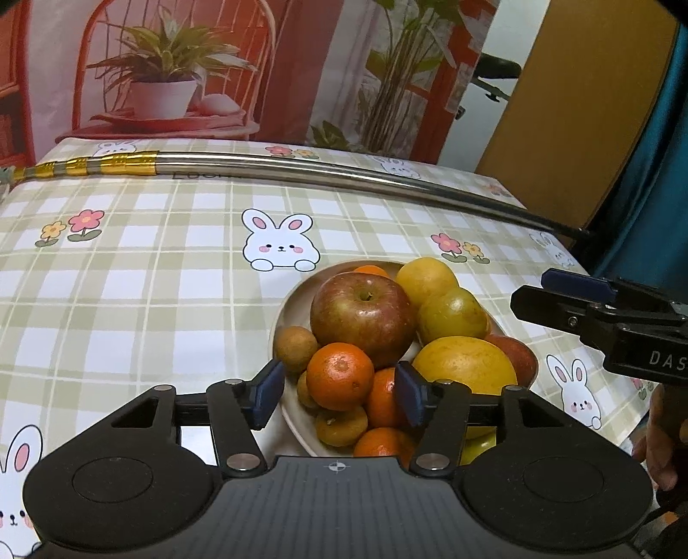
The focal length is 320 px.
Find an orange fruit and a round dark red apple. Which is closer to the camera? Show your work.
Orange fruit: at (340, 373), depth ~ 14.7 cm
Round dark red apple: at (366, 311), depth ~ 18.2 cm
Depths: 14.7 < 18.2
Closer: orange fruit
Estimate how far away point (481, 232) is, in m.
0.434
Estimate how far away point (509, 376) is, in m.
0.140
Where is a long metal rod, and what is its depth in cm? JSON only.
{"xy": [144, 164], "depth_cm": 31.2}
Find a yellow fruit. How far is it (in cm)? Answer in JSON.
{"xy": [426, 276], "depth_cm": 22.8}
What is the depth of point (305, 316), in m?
0.227
